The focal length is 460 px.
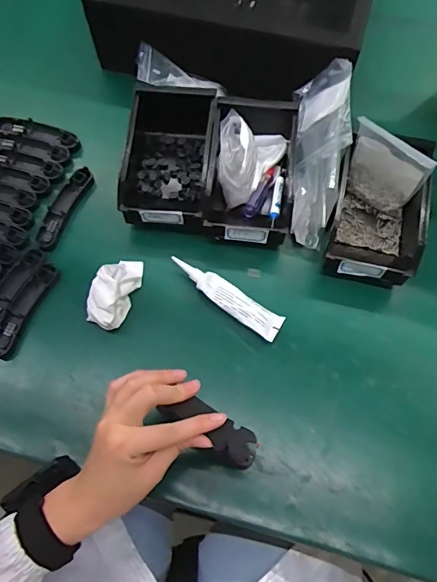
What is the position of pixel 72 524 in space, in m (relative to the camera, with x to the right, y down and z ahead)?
(-0.123, 0.196, 0.388)

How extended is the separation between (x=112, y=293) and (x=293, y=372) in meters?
0.224

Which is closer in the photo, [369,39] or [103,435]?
[103,435]

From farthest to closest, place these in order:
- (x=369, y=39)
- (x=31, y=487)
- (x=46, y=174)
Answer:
(x=369, y=39)
(x=46, y=174)
(x=31, y=487)

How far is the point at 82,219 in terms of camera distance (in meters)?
0.631

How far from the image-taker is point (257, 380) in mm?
530

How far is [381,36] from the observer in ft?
2.625

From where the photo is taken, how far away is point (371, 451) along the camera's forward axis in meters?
0.497

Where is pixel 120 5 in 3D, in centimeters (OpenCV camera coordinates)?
(-12.9, -37.5, 60.8)

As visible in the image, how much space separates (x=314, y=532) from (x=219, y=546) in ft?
0.465

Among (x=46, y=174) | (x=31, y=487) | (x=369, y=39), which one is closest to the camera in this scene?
(x=31, y=487)

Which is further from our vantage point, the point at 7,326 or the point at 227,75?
the point at 227,75

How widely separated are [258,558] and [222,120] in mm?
507

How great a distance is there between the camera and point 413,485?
0.478 meters

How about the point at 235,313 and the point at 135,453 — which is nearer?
the point at 135,453

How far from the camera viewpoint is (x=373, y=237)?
0.591 metres

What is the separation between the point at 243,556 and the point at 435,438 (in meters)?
0.251

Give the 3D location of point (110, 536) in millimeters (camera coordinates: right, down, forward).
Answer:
(-114, 259, 489)

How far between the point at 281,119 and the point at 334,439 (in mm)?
414

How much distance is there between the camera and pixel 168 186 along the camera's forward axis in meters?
0.620

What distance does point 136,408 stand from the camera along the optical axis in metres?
0.385

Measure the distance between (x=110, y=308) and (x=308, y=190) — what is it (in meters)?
0.279

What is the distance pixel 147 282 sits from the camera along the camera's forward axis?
1.869 ft
